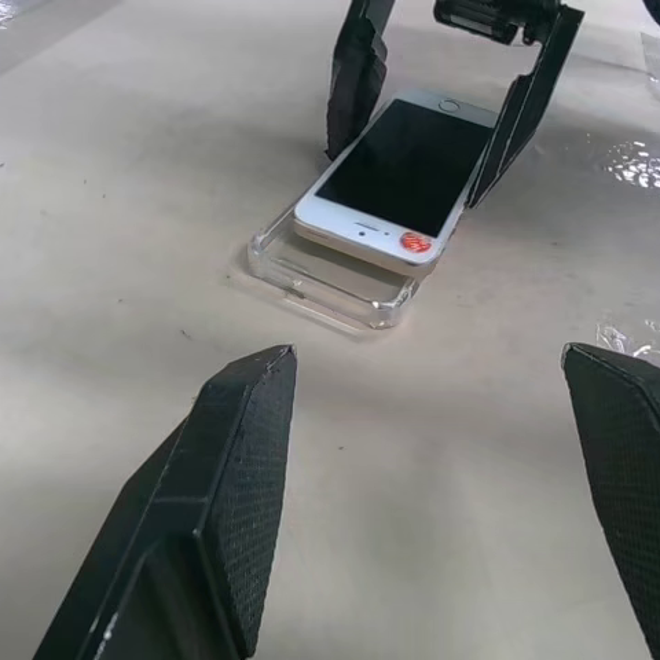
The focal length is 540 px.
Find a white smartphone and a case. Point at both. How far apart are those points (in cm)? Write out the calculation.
White smartphone: pixel (385, 205), depth: about 20.2 cm
Case: pixel (358, 294), depth: about 18.8 cm
Gap in the image plane: about 3.6 cm
Depth gap = 20.2 - 18.8 = 1.4 cm
Distance = sqrt(gap in the image plane^2 + depth gap^2) = sqrt(3.6^2 + 1.4^2) = 3.9 cm
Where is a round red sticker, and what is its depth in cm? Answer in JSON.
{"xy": [413, 241], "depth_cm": 19.1}
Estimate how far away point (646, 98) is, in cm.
33.6
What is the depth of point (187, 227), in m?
0.198
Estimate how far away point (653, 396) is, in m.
0.072
